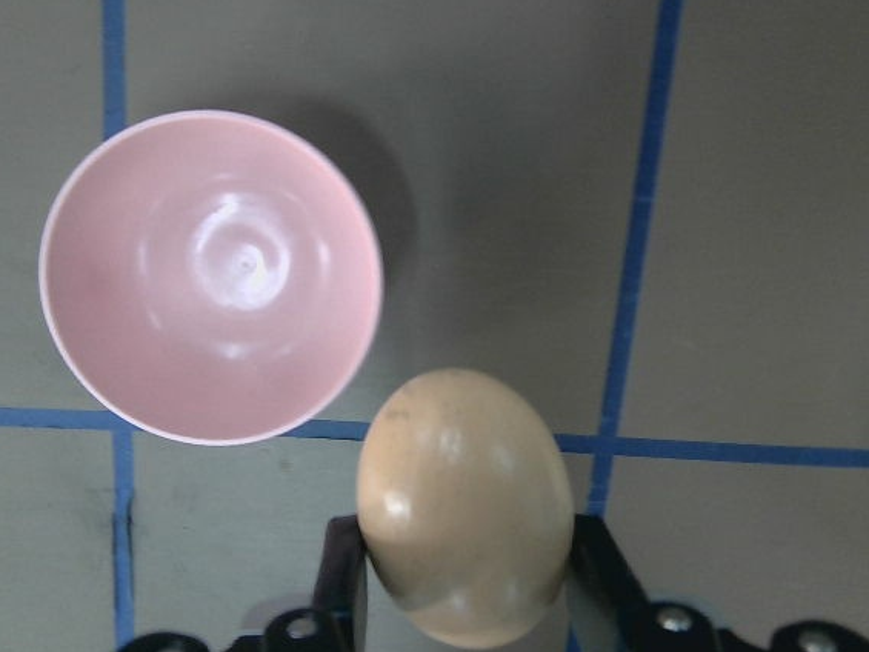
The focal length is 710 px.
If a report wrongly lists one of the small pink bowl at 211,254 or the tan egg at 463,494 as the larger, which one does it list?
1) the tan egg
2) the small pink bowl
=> 1) the tan egg
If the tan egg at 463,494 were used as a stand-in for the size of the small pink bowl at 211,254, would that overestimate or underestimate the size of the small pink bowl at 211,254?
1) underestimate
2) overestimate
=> 1) underestimate
